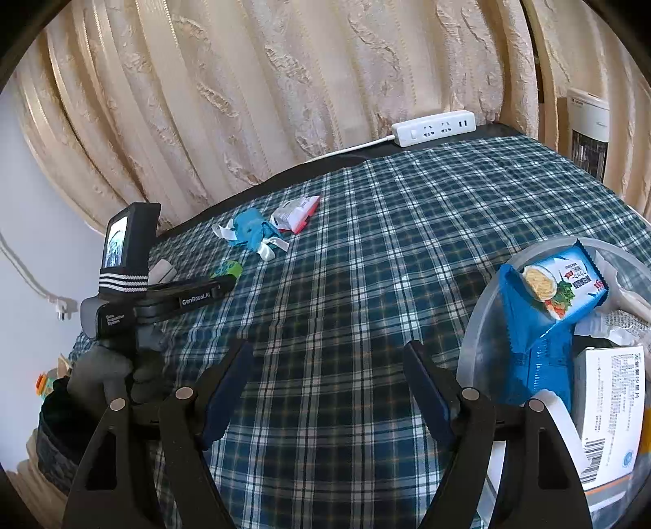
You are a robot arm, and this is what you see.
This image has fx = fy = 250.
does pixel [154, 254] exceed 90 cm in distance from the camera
no
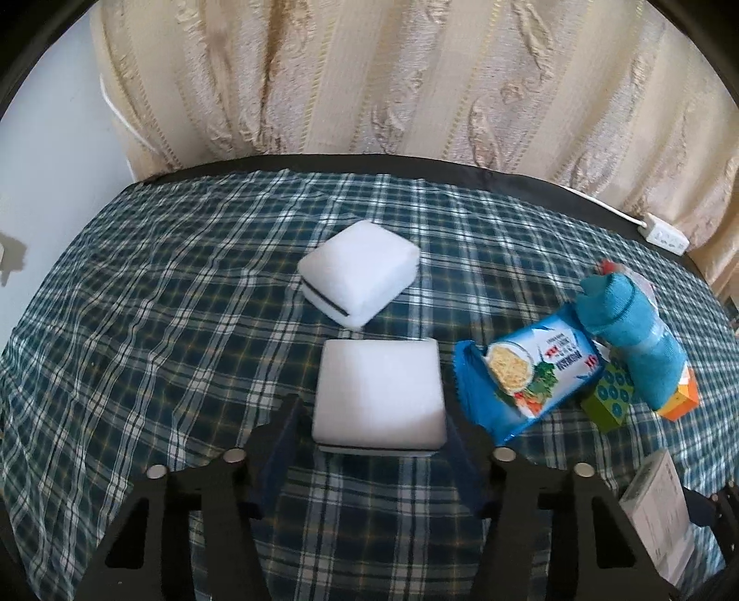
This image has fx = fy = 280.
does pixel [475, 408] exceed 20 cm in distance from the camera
no
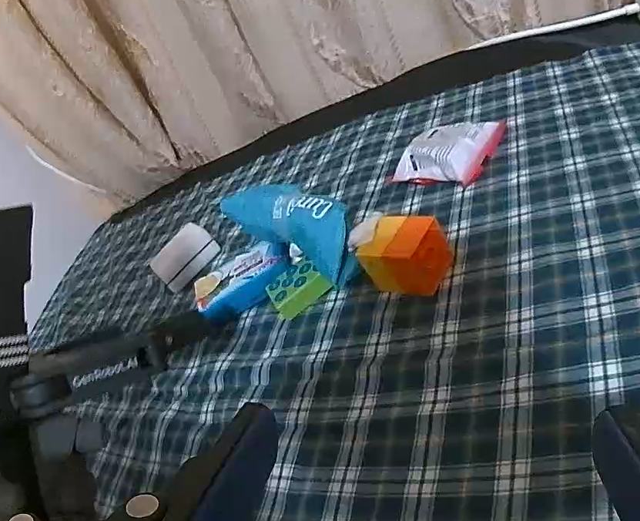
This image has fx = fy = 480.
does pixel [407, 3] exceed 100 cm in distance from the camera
no
